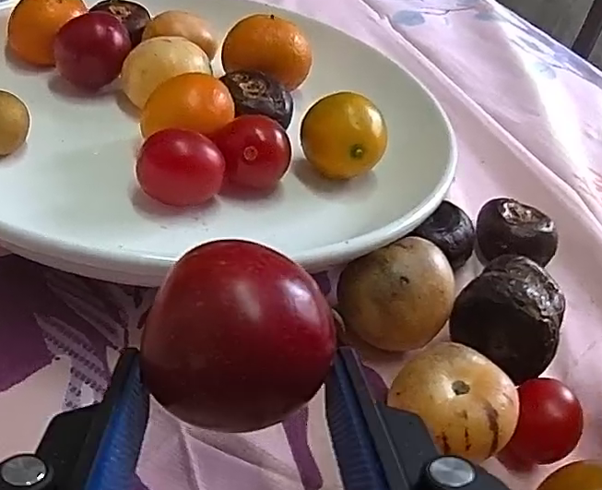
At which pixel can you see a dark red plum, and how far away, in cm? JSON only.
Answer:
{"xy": [240, 335], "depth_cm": 10.2}

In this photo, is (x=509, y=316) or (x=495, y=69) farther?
(x=495, y=69)

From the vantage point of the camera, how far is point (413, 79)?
0.288m

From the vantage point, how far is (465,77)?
40.1 centimetres

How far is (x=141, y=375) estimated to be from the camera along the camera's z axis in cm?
11.2

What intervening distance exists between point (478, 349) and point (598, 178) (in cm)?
22.6

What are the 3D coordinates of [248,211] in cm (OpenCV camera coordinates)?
(-2.0, -1.3, 21.8)

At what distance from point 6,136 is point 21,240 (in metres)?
0.085

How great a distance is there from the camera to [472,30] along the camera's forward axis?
480 millimetres

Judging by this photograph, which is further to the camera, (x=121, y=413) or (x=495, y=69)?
(x=495, y=69)

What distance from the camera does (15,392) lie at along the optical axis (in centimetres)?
15.3

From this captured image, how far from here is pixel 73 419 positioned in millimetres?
92

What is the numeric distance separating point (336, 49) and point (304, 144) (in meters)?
0.113

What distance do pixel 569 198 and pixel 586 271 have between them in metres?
0.057

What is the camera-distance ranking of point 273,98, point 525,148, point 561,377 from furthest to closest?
1. point 525,148
2. point 273,98
3. point 561,377

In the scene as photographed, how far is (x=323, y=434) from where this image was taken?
172 millimetres

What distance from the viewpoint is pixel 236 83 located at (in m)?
0.251

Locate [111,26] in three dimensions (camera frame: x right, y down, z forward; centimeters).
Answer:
(-9.1, -10.6, 25.0)
